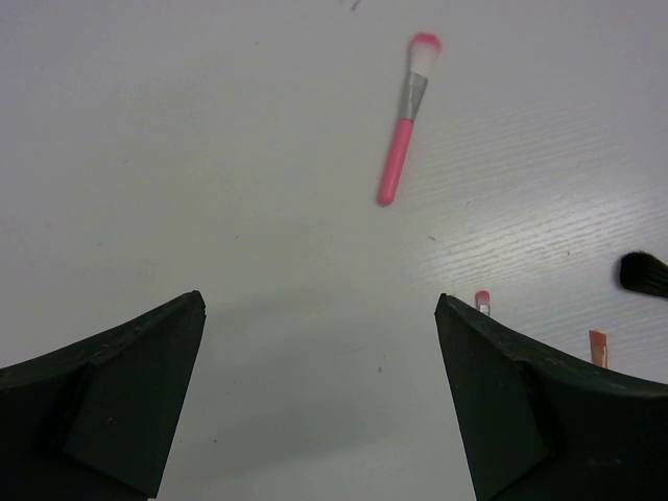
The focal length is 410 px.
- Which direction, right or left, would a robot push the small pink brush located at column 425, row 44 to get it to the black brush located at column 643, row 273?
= right
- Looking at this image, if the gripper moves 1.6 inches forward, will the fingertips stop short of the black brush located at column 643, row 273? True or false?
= true
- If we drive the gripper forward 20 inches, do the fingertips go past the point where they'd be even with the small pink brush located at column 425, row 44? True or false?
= true
